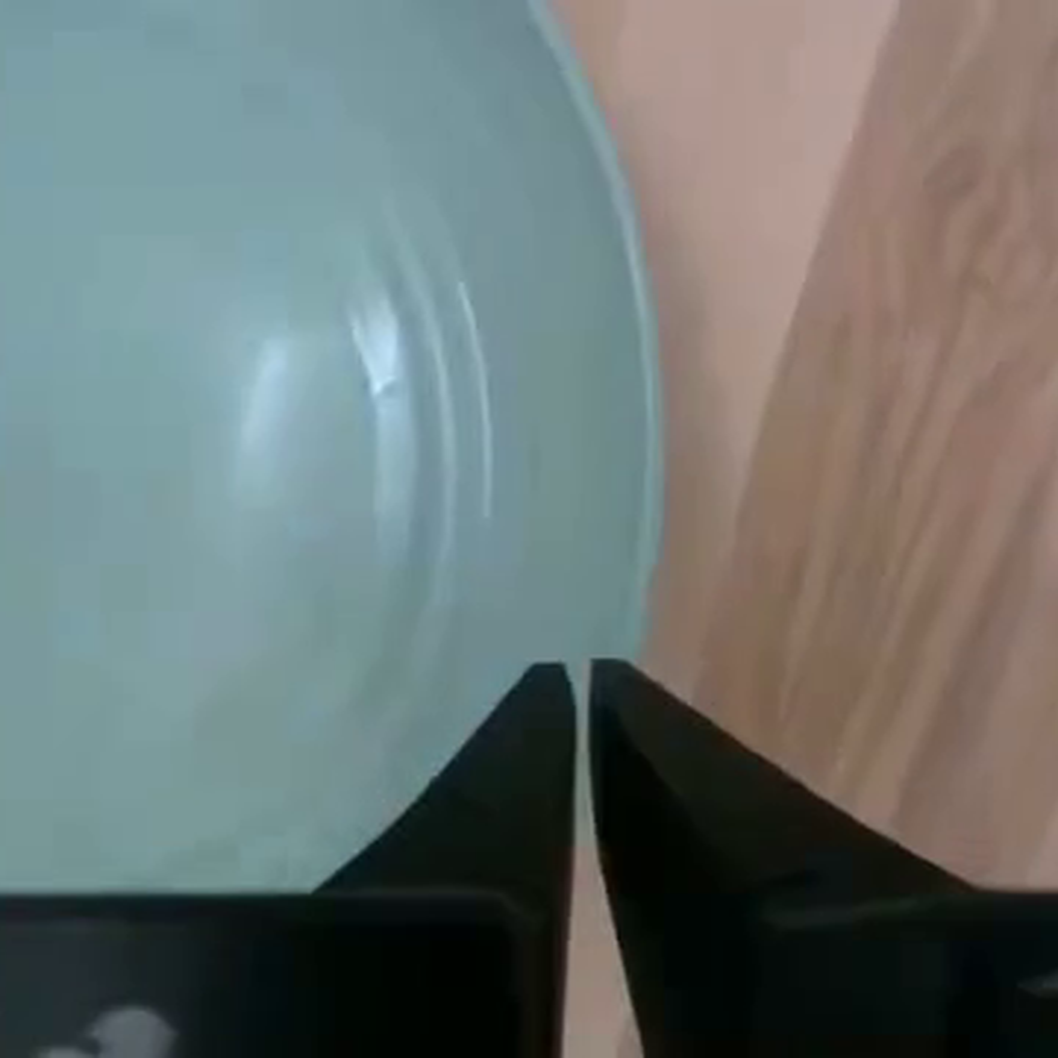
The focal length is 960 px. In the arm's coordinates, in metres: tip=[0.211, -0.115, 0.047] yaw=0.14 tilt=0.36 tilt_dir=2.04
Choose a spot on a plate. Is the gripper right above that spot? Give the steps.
Plate: pixel (66, 468)
Spot straight below the gripper: (584, 648)
Gap right in the image ≈ -0.094 m
Gap up in the image ≈ 0.031 m
Image right, in the arm's axes = (cos(yaw), sin(yaw)) = (cos(0.14), sin(0.14)) = (0.990, 0.140)
Image up, in the arm's axes = (-sin(yaw), cos(yaw)) = (-0.140, 0.990)
Move = gap right * image right + gap up * image up = -0.094 * (0.990, 0.140) + 0.031 * (-0.140, 0.990) = (-0.097, 0.018) m
New position = tip + move = (0.211, -0.115) + (-0.097, 0.018) = (0.114, -0.097) m
Length of the move = sqrt((-0.097)^2 + 0.018^2) = 0.099 m
Lined up (within 0.02 m)? 0.099 >= 0.02, so no
